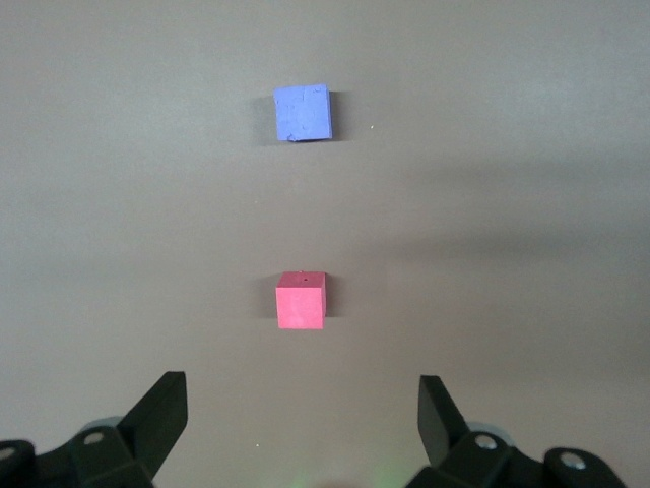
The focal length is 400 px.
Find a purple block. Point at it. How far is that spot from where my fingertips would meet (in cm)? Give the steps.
Where the fingertips would meet: pixel (303, 397), depth ≈ 16.4 cm
Purple block: pixel (303, 117), depth ≈ 45.1 cm
Forward = object depth - fingertip depth = 45.1 - 16.4 = 28.7 cm
Right of the fingertips ≈ -1.8 cm
Down from the fingertips ≈ -21.2 cm
Total distance = sqrt(forward^2 + right^2 + down^2) = sqrt(28.7^2 + (-1.8)^2 + (-21.2)^2) = 35.7 cm
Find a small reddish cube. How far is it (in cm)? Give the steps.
Location: (301, 289)
Opposite edges: (301, 271), (301, 328)
Apparent size = 328 - 271 = 57 px
Actual size ≈ 7.8 cm
Depth = focal length * actual size / apparent size = 400 * 7.8 / 57 = 54.7 cm
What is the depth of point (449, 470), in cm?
8.9
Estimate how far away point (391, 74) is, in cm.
48.5
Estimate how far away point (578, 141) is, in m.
0.492
